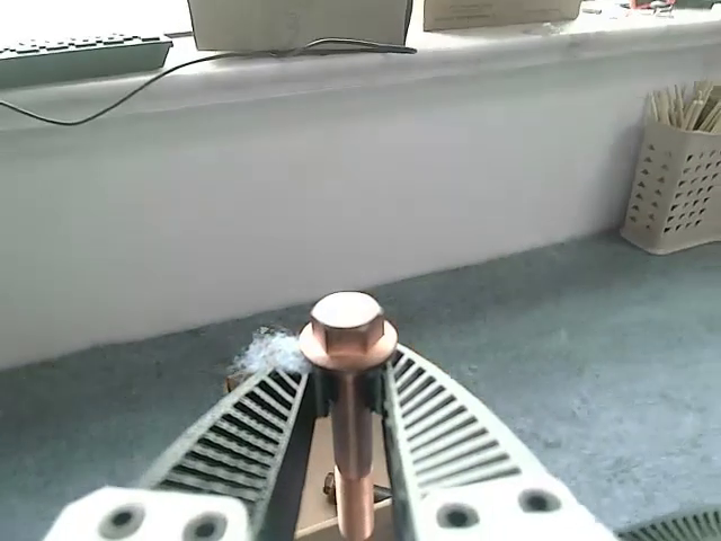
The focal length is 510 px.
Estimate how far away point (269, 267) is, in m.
0.555
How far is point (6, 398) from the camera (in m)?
0.478
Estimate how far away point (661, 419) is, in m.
0.434
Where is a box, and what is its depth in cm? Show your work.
Position in the image: (227, 25)
Endpoints: (193, 25), (407, 25)
Apparent size = 407 − 193 = 214 px
Actual size ≈ 18.1 cm
Depth = focal length × actual size / apparent size = 510 × 18.1 / 214 = 43.1 cm
